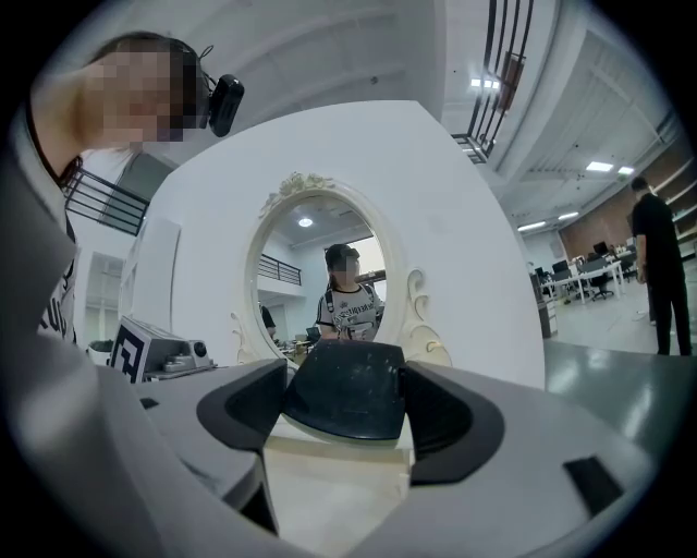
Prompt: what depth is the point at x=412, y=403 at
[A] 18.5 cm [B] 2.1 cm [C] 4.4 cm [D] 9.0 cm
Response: [D] 9.0 cm

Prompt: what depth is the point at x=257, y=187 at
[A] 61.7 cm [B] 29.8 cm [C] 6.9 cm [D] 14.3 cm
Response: [A] 61.7 cm

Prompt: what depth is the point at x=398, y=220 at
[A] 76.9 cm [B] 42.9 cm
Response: [B] 42.9 cm

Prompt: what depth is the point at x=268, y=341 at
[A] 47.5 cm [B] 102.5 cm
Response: [A] 47.5 cm

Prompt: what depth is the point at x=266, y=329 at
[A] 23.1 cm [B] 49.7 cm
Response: [B] 49.7 cm

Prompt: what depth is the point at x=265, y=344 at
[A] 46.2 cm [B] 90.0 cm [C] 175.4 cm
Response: [A] 46.2 cm

